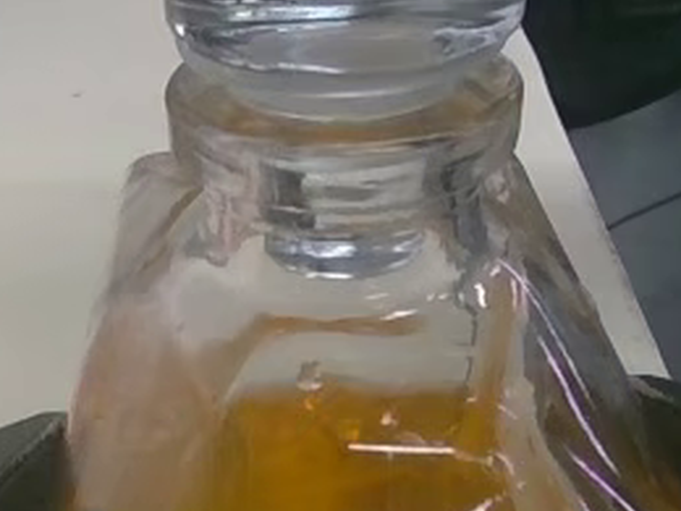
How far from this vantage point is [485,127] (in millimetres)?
86

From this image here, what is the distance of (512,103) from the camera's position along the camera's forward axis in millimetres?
89

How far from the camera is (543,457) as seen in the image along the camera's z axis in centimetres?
8.0

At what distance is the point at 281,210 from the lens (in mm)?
84

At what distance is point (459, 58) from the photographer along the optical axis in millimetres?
80

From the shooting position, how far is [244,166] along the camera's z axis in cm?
8.4
